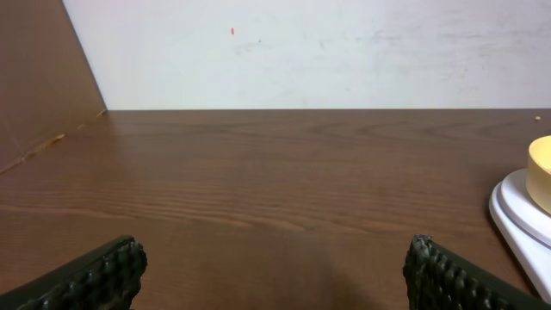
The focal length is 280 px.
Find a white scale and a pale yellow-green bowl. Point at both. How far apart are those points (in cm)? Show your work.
White scale: at (523, 220), depth ≈ 26.0 cm
Pale yellow-green bowl: at (538, 180), depth ≈ 25.6 cm
Difference across the image ≈ 4.0 cm
Depth difference = 26.0 − 25.6 = 0.4 cm
Distance = √(difference across the image² + depth difference²) = √(4.0² + 0.4²) = 4.0 cm
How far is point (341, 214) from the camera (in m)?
0.325
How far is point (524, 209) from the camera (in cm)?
26.8
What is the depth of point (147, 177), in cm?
41.2
